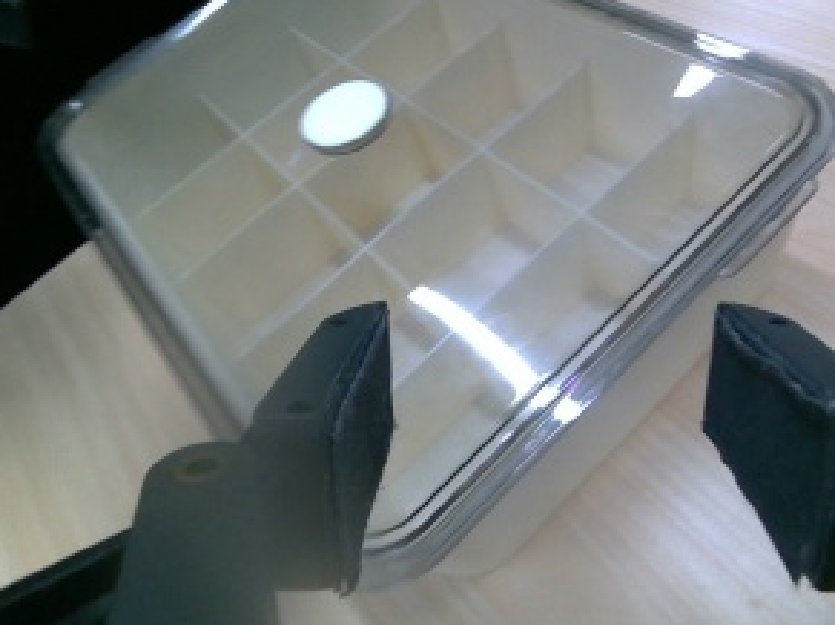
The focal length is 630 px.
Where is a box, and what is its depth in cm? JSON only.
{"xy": [463, 210], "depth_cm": 27.0}
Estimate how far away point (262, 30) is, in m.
0.34
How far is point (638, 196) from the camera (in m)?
0.25
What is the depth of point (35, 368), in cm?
33.1
